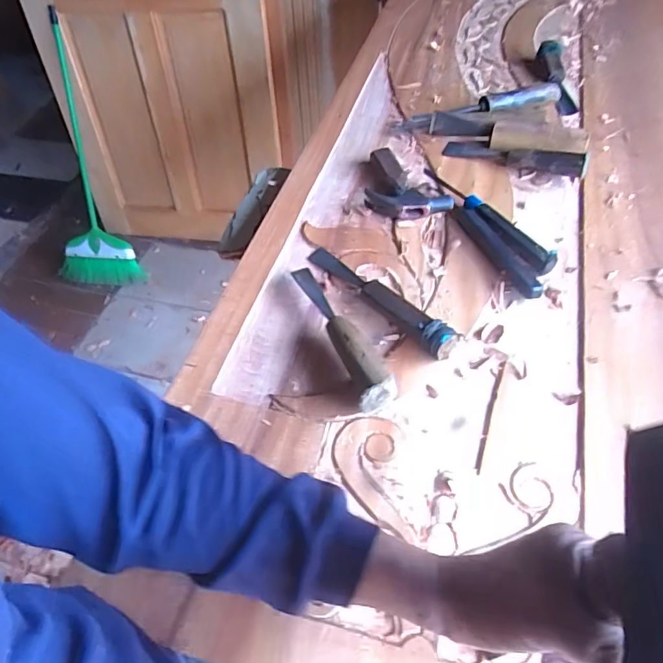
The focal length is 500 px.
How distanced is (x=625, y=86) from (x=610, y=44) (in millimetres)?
157

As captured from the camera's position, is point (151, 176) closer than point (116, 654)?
No

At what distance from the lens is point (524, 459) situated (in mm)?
452

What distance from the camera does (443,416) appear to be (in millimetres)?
486

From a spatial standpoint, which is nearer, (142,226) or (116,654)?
(116,654)

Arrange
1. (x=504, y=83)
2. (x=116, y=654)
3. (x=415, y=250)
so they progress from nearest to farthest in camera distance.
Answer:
1. (x=116, y=654)
2. (x=415, y=250)
3. (x=504, y=83)

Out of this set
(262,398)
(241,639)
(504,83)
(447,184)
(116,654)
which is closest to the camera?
(116,654)

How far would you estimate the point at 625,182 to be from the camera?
665 millimetres

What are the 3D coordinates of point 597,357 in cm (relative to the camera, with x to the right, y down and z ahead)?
(27.1, 2.7, 51.2)

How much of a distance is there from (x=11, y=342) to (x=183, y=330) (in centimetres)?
157.9

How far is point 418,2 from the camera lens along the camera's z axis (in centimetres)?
107.6

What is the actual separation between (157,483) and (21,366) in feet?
0.396

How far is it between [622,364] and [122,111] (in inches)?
71.24

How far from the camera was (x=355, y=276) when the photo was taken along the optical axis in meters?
0.598

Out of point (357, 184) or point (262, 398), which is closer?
point (262, 398)

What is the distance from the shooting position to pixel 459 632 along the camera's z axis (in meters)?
0.289

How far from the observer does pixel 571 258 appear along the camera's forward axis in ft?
1.972

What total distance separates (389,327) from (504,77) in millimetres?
587

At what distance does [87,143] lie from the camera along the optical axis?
1856 mm

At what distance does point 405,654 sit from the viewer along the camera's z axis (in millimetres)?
370

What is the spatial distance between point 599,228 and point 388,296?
0.295 metres

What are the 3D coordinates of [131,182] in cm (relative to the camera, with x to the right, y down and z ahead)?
(-76.9, -57.3, 192.4)

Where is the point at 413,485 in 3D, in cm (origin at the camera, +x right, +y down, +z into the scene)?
(7.3, 13.7, 44.6)
